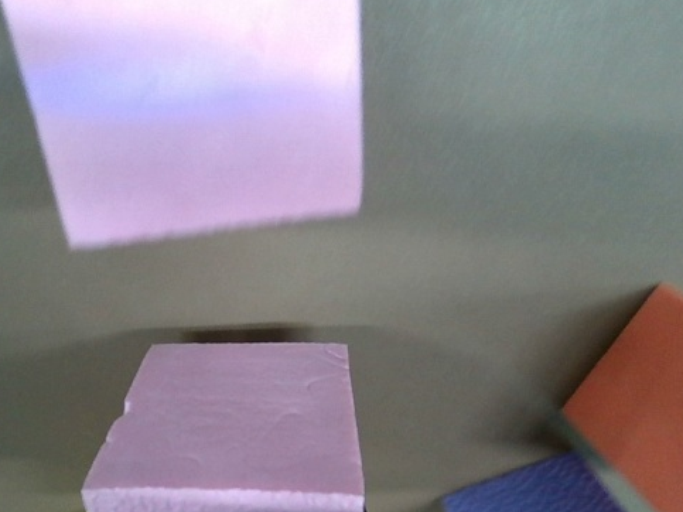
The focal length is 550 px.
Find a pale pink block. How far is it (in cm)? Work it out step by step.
Location: (194, 96)
Opposite edges: (33, 110), (359, 104)
Size in pixels = √((359 − 33)² + (110 − 104)²) = 326 px
Real size ≈ 5.8 cm
Distance = focal length × real size ÷ size in pixels = 550 × 5.8 ÷ 326 = 9.8 cm
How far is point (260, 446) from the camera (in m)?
0.131
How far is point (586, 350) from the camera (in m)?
0.201
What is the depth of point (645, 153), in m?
0.170
